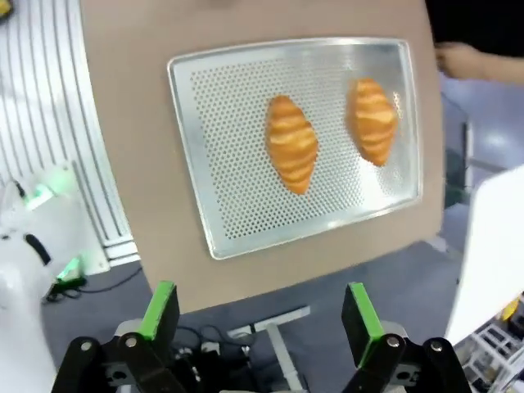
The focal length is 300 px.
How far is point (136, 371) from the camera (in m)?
0.072
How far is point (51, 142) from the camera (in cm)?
46.3
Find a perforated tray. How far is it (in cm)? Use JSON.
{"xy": [223, 88], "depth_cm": 39.2}
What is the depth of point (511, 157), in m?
1.822
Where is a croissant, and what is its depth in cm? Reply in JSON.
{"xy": [291, 142], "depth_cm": 39.3}
